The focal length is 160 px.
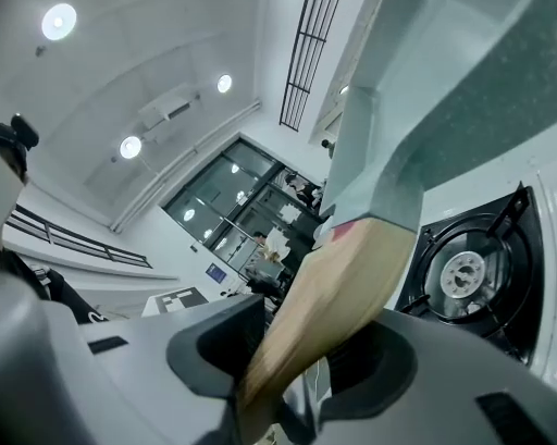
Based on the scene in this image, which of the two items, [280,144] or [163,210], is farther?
[280,144]

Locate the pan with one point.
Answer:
[459, 82]

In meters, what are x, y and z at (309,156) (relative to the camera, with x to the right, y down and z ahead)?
(1.066, -2.331, 5.416)

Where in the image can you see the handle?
[329, 298]

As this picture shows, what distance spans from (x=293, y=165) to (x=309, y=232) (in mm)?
2279

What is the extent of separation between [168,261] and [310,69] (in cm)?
653.1

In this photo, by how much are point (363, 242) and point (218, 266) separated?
4405mm

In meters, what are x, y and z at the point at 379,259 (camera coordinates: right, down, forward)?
(0.048, 0.018, 0.070)

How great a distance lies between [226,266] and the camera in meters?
4.057

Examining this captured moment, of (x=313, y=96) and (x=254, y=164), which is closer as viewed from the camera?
(x=313, y=96)

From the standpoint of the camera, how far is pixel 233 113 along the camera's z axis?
553.1 centimetres

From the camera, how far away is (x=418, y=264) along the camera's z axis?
0.336 m

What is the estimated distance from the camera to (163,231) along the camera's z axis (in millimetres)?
4160

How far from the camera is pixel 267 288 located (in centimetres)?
321.2

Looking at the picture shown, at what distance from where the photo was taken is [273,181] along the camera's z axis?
5405mm

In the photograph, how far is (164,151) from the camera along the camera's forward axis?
14.350ft

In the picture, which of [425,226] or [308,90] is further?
[308,90]

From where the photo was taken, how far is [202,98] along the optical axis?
444.2 centimetres

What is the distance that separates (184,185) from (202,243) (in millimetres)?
2146
